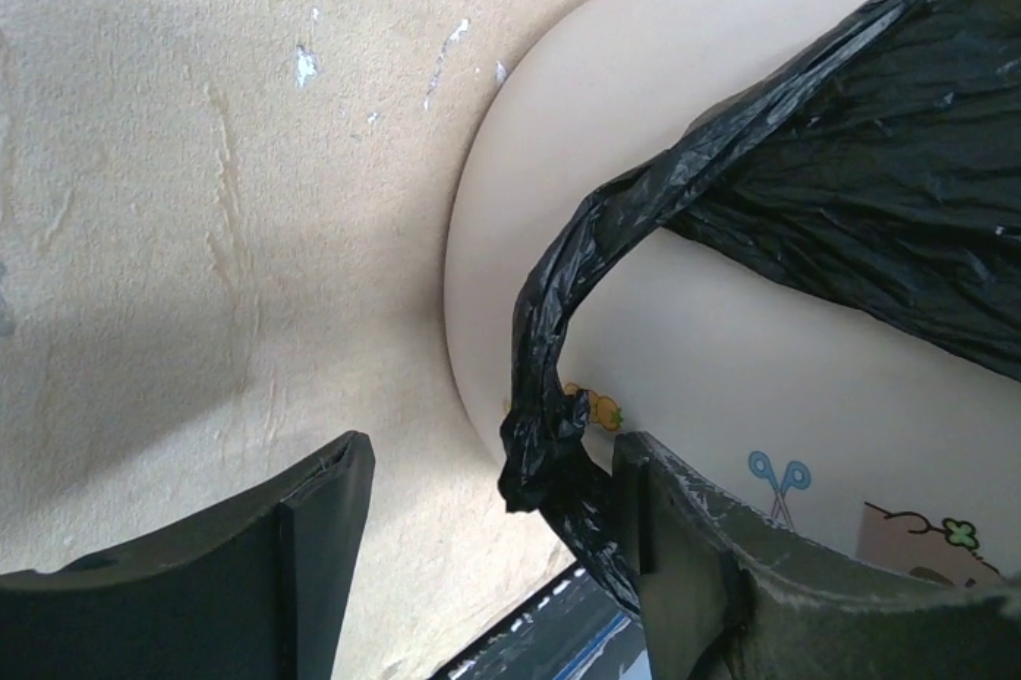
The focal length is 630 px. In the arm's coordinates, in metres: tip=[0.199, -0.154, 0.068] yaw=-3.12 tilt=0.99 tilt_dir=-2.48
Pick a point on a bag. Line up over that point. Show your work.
Bag: pixel (914, 178)
Spot straight below the gripper: (500, 445)
Offset right in the picture: about 0.035 m
Offset up in the picture: about 0.062 m
Picture right, in the arm's axes = (cos(yaw), sin(yaw)) = (cos(-3.12), sin(-3.12)) = (-1.000, -0.022)
Picture up, in the arm's axes = (-sin(yaw), cos(yaw)) = (0.022, -1.000)
Move = offset right * picture right + offset up * picture up = 0.035 * (-1.000, -0.022) + 0.062 * (0.022, -1.000) = (-0.034, -0.063) m
Goal = tip + move = (0.199, -0.154) + (-0.034, -0.063) = (0.165, -0.217) m
Distance to move = sqrt((-0.034)^2 + (-0.063)^2) = 0.072 m
Already lined up (within 0.02 m)? 0.072 >= 0.02, so no
